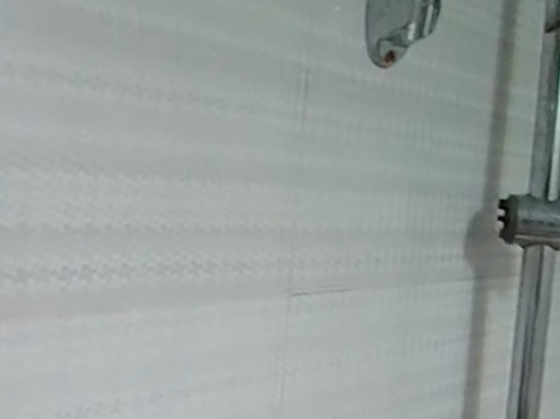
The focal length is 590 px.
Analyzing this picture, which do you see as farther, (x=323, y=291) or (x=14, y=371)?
(x=323, y=291)

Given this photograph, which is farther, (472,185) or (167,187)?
(472,185)

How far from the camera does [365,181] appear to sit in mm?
407

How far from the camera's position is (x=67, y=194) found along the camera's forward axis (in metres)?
0.277

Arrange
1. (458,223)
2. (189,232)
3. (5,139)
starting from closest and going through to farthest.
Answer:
(5,139) → (189,232) → (458,223)

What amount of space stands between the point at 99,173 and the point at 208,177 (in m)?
0.062

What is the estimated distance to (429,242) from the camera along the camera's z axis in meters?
0.464

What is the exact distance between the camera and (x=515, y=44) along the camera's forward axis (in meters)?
0.505

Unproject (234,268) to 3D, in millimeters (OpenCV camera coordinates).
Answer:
(-27, 35, 346)

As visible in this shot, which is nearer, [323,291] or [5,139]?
[5,139]

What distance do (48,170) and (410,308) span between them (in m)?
0.300

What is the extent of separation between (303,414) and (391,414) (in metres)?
0.095

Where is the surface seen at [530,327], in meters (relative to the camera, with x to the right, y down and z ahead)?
(0.195, 0.092, 0.460)

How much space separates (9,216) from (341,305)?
0.228 metres

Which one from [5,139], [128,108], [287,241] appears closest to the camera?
[5,139]

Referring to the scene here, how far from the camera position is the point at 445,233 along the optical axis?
1.555ft

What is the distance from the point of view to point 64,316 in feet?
0.925

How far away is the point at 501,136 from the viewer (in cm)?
50.8

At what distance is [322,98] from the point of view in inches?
14.52

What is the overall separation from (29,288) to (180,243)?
8.1 centimetres

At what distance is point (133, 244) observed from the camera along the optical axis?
30.2 cm

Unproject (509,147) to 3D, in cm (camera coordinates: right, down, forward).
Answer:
(19.5, -5.3, 50.1)

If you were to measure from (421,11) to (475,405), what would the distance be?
0.346 metres
